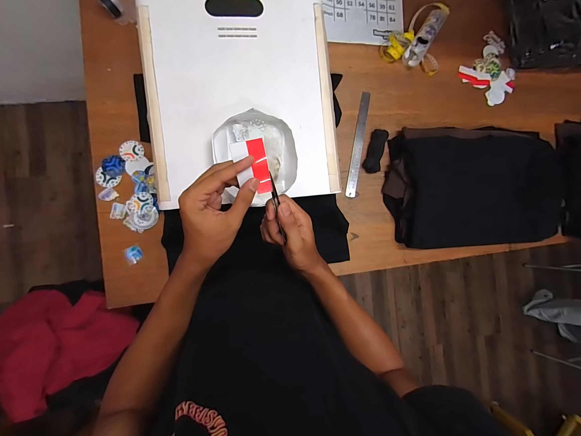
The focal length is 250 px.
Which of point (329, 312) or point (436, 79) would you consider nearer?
point (329, 312)

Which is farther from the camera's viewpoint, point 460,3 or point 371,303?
point 371,303

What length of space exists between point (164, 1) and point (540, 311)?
2.455m

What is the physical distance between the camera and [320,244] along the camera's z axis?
0.728 m

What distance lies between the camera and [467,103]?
838 mm

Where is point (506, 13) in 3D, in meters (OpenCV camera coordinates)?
(0.712, -0.673, 0.834)

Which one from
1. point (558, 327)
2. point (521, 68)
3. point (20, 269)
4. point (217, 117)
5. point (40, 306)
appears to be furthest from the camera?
point (558, 327)

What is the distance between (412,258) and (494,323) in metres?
1.547

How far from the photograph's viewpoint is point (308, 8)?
22.46 inches

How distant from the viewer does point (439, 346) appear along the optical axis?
1.687 m

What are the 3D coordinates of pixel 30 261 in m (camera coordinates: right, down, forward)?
(-1.386, 0.231, 1.348)

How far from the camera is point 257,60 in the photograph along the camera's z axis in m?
0.561

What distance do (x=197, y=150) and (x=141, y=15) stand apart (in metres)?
0.296

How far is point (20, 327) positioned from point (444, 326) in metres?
2.086

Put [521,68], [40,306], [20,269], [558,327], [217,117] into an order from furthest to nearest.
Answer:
[558,327] > [20,269] > [521,68] > [40,306] > [217,117]

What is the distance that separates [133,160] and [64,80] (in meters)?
1.572

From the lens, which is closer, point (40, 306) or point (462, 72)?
point (40, 306)

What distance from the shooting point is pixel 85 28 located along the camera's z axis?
667mm

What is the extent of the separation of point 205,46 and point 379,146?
0.516m

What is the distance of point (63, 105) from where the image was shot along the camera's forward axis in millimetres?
1360

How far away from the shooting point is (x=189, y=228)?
11.96 inches

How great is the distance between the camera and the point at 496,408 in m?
1.733

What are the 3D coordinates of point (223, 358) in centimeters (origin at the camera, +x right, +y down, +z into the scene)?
(-10.6, 22.1, 39.8)
